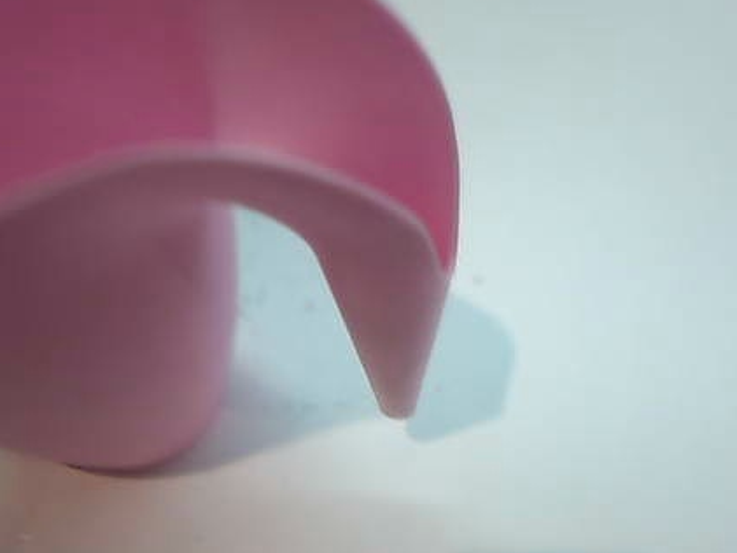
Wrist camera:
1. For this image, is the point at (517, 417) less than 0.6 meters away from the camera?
yes
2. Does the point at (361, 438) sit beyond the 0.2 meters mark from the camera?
yes
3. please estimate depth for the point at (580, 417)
0.319 meters
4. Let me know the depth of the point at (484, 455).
0.314 meters
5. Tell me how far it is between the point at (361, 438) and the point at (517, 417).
0.064 meters
